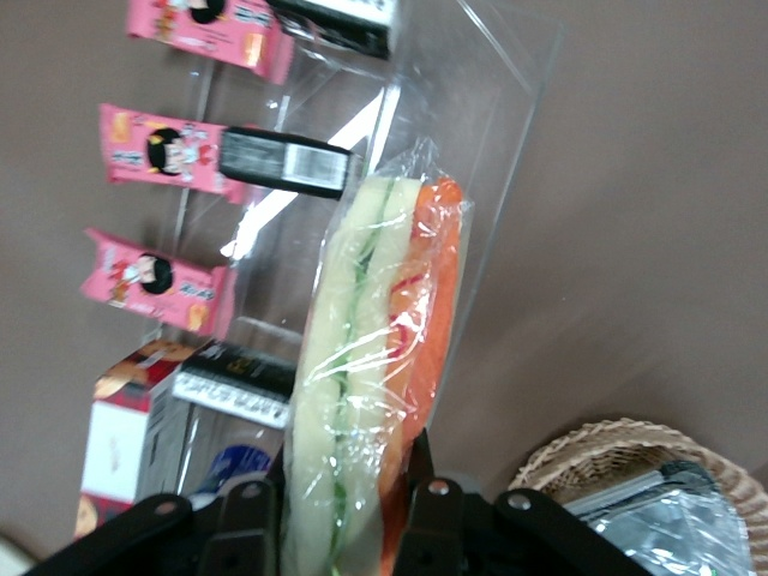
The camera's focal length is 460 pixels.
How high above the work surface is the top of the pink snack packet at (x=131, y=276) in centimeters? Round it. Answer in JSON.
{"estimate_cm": 7}

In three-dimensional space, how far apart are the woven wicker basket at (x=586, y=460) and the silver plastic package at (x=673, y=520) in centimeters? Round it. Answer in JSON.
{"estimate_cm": 8}

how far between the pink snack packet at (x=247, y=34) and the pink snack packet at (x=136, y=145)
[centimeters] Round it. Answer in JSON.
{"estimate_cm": 11}

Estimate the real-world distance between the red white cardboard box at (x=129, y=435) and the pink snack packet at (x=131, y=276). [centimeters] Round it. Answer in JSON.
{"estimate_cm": 12}

